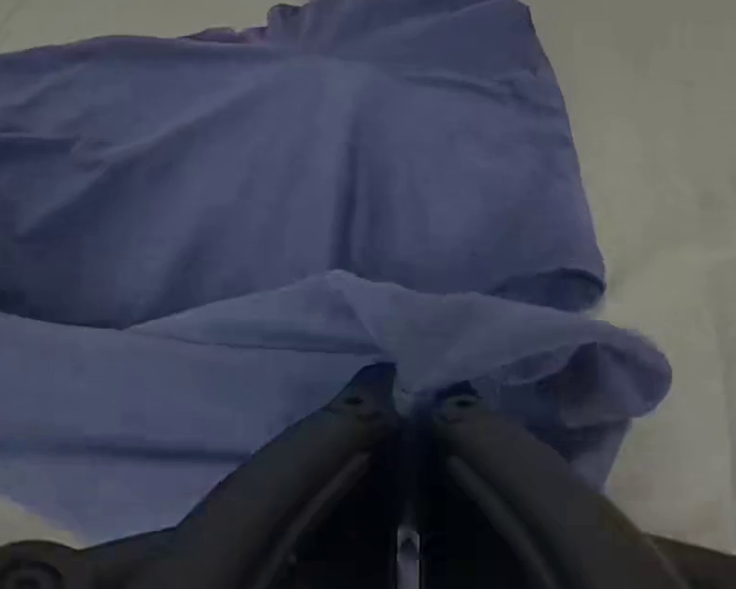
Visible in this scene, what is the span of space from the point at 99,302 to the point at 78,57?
0.698ft

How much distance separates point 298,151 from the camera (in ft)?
0.865

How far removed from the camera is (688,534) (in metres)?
0.186

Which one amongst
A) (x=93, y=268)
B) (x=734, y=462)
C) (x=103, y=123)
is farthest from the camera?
(x=103, y=123)

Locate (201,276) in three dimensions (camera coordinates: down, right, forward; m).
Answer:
(-0.006, -0.076, 0.242)

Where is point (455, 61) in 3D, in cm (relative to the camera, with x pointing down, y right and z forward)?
(-13.3, 5.0, 28.3)

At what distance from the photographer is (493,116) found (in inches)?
10.39

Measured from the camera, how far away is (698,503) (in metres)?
0.191

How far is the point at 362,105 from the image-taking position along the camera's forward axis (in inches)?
10.61

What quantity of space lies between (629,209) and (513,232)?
8.3 cm

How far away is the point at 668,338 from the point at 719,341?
0.027 metres

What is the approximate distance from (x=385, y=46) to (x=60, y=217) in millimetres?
214

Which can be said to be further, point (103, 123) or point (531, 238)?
point (103, 123)

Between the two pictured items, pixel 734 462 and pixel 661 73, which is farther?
pixel 661 73

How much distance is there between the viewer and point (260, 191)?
257 millimetres

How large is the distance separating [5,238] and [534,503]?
0.995 ft

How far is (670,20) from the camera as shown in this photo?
0.355 metres

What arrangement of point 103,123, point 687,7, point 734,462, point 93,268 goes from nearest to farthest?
point 734,462
point 93,268
point 103,123
point 687,7

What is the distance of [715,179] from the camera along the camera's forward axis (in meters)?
0.268

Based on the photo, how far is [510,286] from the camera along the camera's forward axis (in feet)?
0.741

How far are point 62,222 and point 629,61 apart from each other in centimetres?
38.8

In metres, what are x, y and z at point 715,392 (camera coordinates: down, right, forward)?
(0.055, 0.155, 0.212)

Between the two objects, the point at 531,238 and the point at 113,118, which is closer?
the point at 531,238
